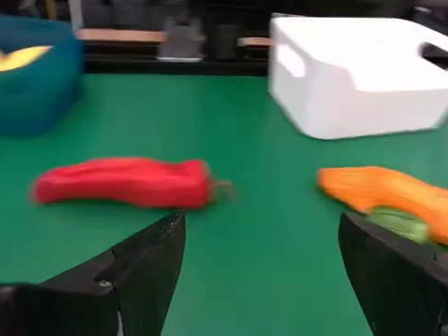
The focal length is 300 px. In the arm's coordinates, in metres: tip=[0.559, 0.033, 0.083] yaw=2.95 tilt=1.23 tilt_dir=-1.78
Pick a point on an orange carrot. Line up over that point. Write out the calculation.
Orange carrot: at (413, 201)
Spot straight below the gripper: (248, 328)
Offset right in the image ~ 0.118 m
Offset up in the image ~ 0.079 m
Image right, in the arm's axes = (cos(yaw), sin(yaw)) = (cos(2.95), sin(2.95)) = (-0.982, 0.190)
Image up, in the arm's axes = (-sin(yaw), cos(yaw)) = (-0.190, -0.982)
Move = offset right * image right + offset up * image up = 0.118 * (-0.982, 0.190) + 0.079 * (-0.190, -0.982) = (-0.131, -0.055) m
New position = tip + move = (0.559, 0.033) + (-0.131, -0.055) = (0.428, -0.022) m
Distance to move = sqrt((-0.131)**2 + (-0.055)**2) = 0.142 m
Already lined up (within 0.02 m)? 0.142 >= 0.02, so no
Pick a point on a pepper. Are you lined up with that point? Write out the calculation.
Pepper: at (123, 182)
Spot straight below the gripper: (248, 328)
Offset right in the image ~ -0.084 m
Offset up in the image ~ 0.078 m
Image right, in the arm's axes = (cos(yaw), sin(yaw)) = (cos(2.95), sin(2.95)) = (-0.982, 0.190)
Image up, in the arm's axes = (-sin(yaw), cos(yaw)) = (-0.190, -0.982)
Move = offset right * image right + offset up * image up = -0.084 * (-0.982, 0.190) + 0.078 * (-0.190, -0.982) = (0.068, -0.093) m
New position = tip + move = (0.559, 0.033) + (0.068, -0.093) = (0.627, -0.060) m
Distance to move = sqrt(0.068**2 + (-0.093)**2) = 0.115 m
Lined up (within 0.02 m)? 0.115 >= 0.02, so no
